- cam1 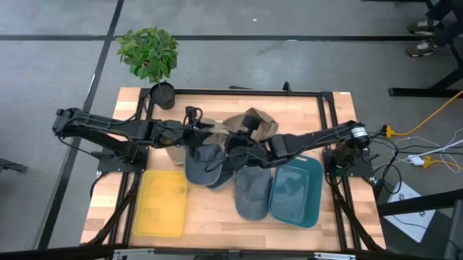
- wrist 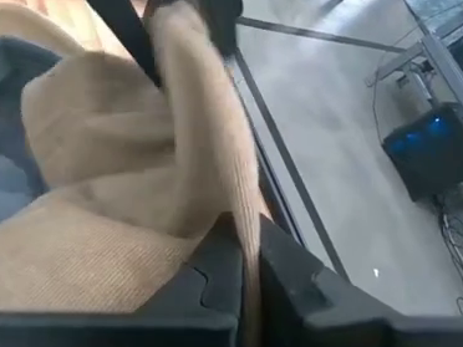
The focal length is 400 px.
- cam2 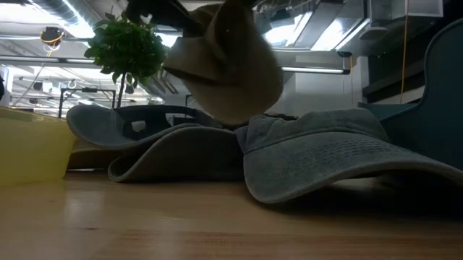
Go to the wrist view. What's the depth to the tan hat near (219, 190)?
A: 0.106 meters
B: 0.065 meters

A

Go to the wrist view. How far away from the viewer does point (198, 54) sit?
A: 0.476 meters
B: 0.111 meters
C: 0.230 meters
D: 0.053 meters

B

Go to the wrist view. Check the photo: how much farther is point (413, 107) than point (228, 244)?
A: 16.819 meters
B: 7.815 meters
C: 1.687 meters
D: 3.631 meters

D

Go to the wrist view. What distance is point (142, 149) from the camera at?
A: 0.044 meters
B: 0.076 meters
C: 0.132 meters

C

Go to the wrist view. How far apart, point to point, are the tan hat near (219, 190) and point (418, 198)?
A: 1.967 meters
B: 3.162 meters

B

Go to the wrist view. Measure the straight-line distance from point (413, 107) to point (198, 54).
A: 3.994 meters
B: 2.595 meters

A

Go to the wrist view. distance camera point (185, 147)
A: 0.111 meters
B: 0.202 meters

A

